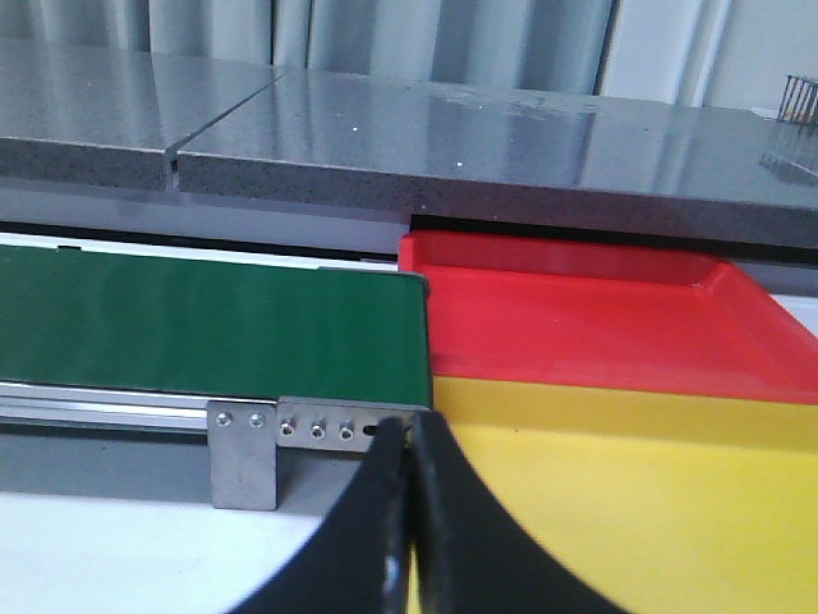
How far ahead of the fingertips, in the direction they point, is the yellow tray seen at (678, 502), in millimeters? Leave out the unit.
199
I need to line up with the yellow tray. How far sideways, in millimeters? Leave out the unit. Use signs: + is right.
150
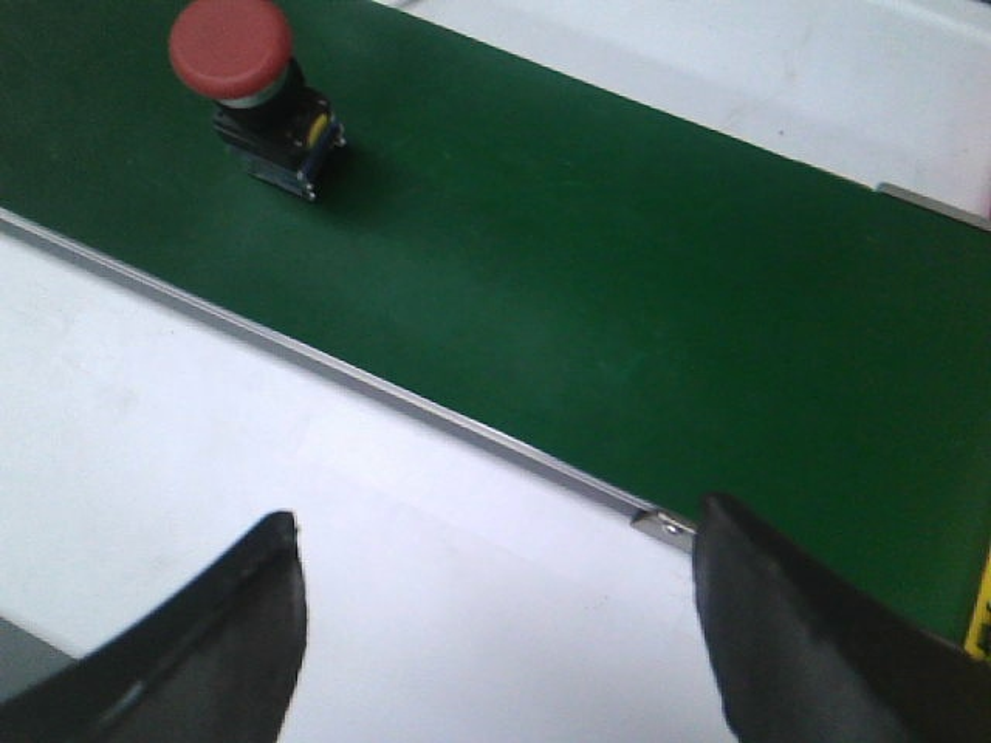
How far ahead of the fingertips, in the direction they point, is the red button, in millimeters? Leave out the unit.
163
I need to line up with the red button. How far sideways, in millimeters? Leave out the unit. Count right as positive.
-87
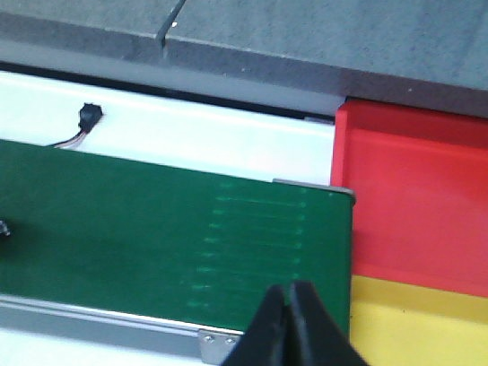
How far ahead of the fingertips, in the direction they point, is the red tray seen at (465, 205), in millimeters? Leave out the unit.
372
I need to line up with the yellow tray seen at (473, 360). How far sideways, in millimeters? Leave out the unit. Count right as positive.
161
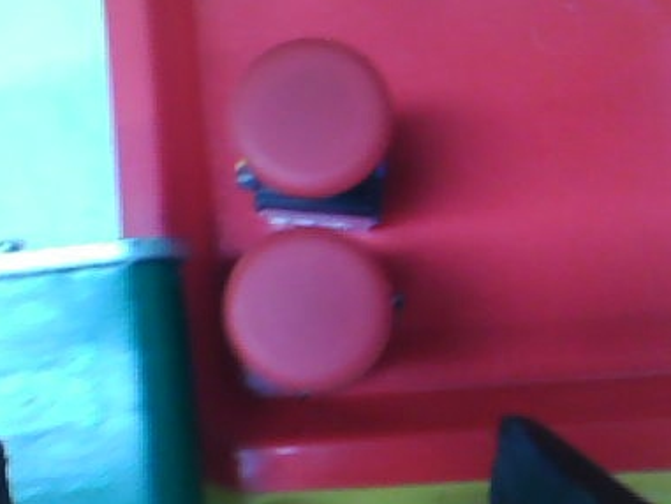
How far ahead of the fingertips, in the direction they point, is the red tray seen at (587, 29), in millimeters? Leave out the unit.
180
I need to line up with the red tray. How far sideways, in millimeters? Leave out the unit. Positive means right.
102
